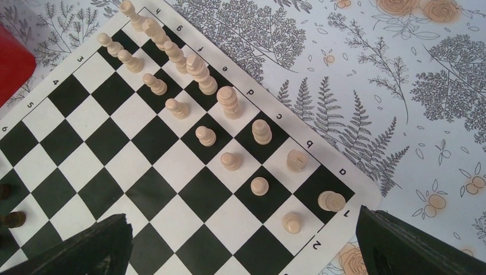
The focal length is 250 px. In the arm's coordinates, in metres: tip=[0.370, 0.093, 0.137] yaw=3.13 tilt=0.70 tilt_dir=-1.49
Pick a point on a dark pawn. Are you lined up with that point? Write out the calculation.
Dark pawn: pixel (12, 220)
Going straight down, the gripper lands at: (262, 214)
Gap right in the picture: about -0.240 m
Gap up in the picture: about -0.009 m
Picture right, in the arm's axes = (cos(yaw), sin(yaw)) = (cos(3.13), sin(3.13)) = (-1.000, 0.012)
Picture up, in the arm's axes = (-sin(yaw), cos(yaw)) = (-0.012, -1.000)
Move = gap right * picture right + gap up * picture up = -0.240 * (-1.000, 0.012) + (-0.009) * (-0.012, -1.000) = (0.240, 0.006) m
New position = tip + move = (0.370, 0.093) + (0.240, 0.006) = (0.610, 0.099) m
Distance to move = sqrt(0.240^2 + 0.006^2) = 0.240 m
Lined up (within 0.02 m)? 0.240 >= 0.02, so no
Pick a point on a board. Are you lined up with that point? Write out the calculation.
Board: pixel (104, 157)
Going straight down, the gripper lands at: (262, 214)
Gap right in the picture: about -0.159 m
Gap up in the picture: about 0.053 m
Picture right, in the arm's axes = (cos(yaw), sin(yaw)) = (cos(3.13), sin(3.13)) = (-1.000, 0.012)
Picture up, in the arm's axes = (-sin(yaw), cos(yaw)) = (-0.012, -1.000)
Move = gap right * picture right + gap up * picture up = -0.159 * (-1.000, 0.012) + 0.053 * (-0.012, -1.000) = (0.158, -0.055) m
New position = tip + move = (0.370, 0.093) + (0.158, -0.055) = (0.528, 0.038) m
Distance to move = sqrt(0.158^2 + (-0.055)^2) = 0.167 m
Lined up (within 0.02 m)? 0.167 >= 0.02, so no
